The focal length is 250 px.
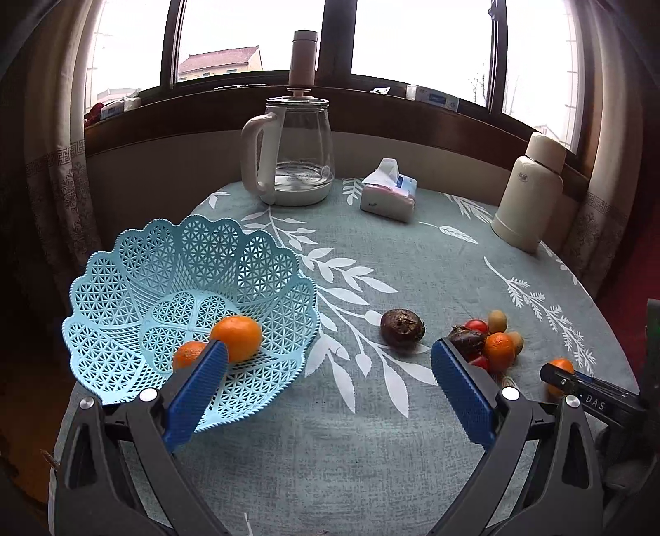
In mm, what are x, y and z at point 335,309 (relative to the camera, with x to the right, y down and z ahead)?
(8, 39, 255)

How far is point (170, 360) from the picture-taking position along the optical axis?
17.3 cm

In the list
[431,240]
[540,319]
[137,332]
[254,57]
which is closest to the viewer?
[137,332]

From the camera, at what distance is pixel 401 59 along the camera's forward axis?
0.560 m

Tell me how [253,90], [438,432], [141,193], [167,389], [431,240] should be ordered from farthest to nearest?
[141,193] > [253,90] > [431,240] > [438,432] > [167,389]

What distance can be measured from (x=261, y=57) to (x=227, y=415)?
86.2 cm

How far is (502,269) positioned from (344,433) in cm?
34.6

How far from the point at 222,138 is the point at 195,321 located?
540 millimetres

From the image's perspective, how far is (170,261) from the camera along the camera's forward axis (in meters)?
0.230

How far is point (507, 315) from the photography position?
0.265 meters

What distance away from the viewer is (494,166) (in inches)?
23.32

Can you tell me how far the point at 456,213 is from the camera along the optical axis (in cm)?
49.6

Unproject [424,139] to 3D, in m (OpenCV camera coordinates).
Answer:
(0.253, -0.344, 0.568)

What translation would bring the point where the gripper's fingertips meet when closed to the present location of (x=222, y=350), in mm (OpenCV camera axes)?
(-48, 2, -24)

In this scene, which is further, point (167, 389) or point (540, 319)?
point (540, 319)

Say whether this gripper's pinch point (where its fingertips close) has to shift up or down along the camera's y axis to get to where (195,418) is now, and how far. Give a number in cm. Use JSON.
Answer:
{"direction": "down", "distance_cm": 2.0}

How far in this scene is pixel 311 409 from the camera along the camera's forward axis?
0.171 m

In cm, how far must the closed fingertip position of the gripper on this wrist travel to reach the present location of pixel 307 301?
8.2

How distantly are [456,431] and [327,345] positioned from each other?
0.137 m

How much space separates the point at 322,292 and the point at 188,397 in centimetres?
20.6

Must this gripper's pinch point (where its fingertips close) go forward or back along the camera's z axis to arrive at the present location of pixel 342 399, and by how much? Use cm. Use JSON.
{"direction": "forward", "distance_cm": 5.0}

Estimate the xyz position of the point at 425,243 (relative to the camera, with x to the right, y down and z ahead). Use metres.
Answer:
(0.150, -0.042, 0.368)

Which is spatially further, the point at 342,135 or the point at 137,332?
the point at 342,135

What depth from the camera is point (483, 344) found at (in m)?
0.193

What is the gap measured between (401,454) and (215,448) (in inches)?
5.15

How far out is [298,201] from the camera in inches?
17.02
